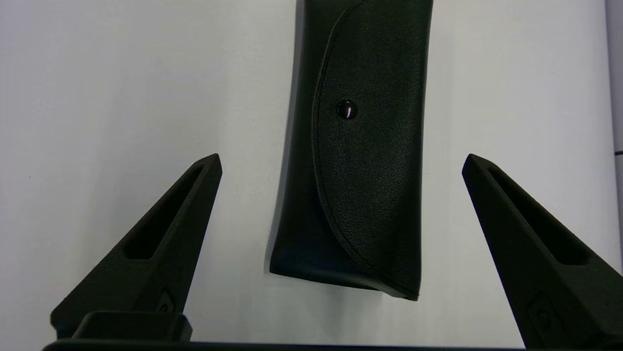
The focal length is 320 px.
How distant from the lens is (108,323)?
60mm

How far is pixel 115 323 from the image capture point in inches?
2.38

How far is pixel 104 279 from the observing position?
0.07m

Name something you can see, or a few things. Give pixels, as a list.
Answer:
- glasses case (356, 146)
